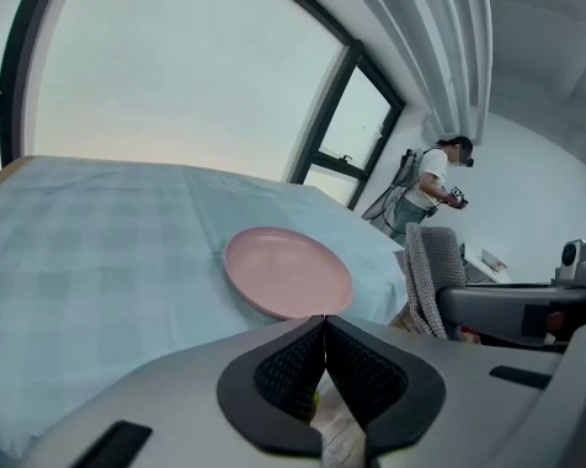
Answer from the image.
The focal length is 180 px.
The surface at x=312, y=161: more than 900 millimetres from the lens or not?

Yes.

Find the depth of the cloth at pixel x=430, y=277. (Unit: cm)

~11.4 centimetres.

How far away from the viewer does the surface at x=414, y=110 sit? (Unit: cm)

~131.3 centimetres.

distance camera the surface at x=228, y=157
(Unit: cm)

~104.1 centimetres.

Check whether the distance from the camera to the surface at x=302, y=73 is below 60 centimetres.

No.

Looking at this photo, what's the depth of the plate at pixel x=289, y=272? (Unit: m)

~0.378 metres.

